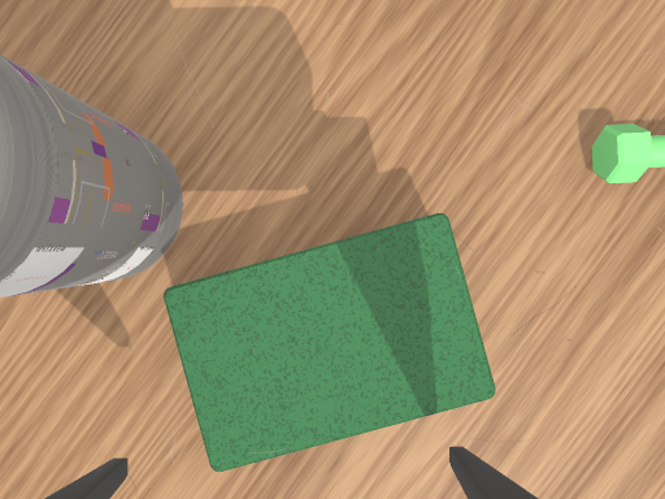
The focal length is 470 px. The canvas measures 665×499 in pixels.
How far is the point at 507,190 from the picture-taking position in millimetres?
183

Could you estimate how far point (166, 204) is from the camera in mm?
167

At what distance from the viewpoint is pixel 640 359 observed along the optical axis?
18.3 centimetres

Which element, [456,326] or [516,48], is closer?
[456,326]

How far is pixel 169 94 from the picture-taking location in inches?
7.25

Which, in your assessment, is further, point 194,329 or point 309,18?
point 309,18

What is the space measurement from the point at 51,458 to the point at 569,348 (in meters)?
0.208

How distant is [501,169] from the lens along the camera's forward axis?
183 mm

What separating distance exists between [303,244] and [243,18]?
91mm

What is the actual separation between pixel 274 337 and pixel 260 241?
0.144ft

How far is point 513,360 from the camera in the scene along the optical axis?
18.3 cm

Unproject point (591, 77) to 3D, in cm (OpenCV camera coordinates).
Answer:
(10.1, -6.7, 18.2)

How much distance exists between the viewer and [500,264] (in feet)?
0.601

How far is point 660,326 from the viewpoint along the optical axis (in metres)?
0.183

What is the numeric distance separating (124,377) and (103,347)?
1.4 centimetres

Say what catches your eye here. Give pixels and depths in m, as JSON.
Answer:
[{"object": "bolt", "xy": [626, 152], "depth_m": 0.164}, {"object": "sponge", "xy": [329, 342], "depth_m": 0.156}]

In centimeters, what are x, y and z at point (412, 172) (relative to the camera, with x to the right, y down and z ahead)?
(3.1, -3.0, 18.3)
